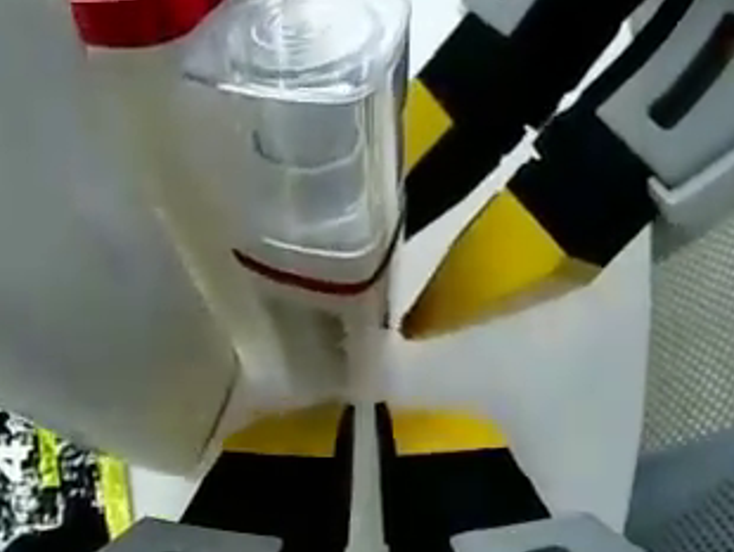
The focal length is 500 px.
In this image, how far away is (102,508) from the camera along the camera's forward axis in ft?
0.43

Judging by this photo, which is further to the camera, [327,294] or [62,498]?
[62,498]

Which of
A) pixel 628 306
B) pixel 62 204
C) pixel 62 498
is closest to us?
pixel 62 204

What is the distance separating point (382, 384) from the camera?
158mm

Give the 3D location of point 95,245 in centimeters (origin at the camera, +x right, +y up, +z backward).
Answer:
(-3.8, 0.3, -6.4)

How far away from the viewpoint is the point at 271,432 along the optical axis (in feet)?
0.32

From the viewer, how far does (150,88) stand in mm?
64

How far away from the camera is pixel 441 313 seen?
109 mm

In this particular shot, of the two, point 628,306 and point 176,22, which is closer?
point 176,22

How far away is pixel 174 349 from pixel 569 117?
90mm

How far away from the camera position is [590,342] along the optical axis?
16.4cm

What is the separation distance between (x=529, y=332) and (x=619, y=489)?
64 mm

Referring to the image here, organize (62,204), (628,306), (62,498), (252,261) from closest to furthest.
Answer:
(62,204) → (252,261) → (62,498) → (628,306)

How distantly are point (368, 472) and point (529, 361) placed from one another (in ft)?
0.21

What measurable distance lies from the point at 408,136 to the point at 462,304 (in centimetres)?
4.2

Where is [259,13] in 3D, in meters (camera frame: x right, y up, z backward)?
(-0.015, 0.036, -0.061)

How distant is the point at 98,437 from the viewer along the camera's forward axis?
0.264 feet

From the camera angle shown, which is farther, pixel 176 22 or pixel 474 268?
pixel 474 268

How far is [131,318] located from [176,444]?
4.2 cm

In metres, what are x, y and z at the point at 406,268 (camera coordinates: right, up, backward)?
(0.014, 0.002, -0.180)

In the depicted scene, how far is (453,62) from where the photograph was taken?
0.11 meters

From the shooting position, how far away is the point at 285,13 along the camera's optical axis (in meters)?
0.06
